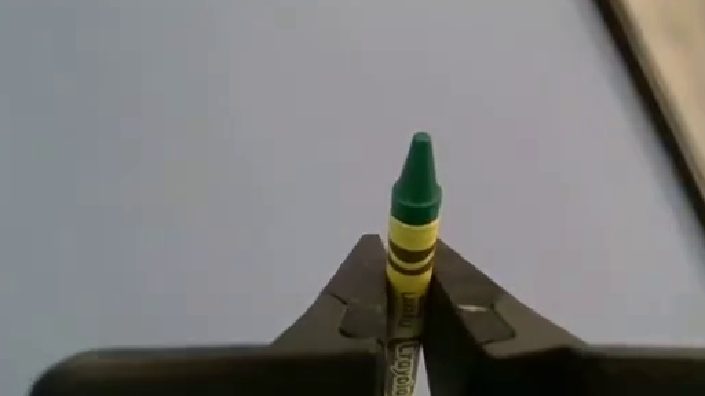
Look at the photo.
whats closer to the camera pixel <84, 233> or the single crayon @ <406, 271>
the single crayon @ <406, 271>
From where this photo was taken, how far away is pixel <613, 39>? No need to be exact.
~439 mm
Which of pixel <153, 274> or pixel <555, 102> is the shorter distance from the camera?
pixel <153, 274>
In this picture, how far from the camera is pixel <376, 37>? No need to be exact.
~346 mm
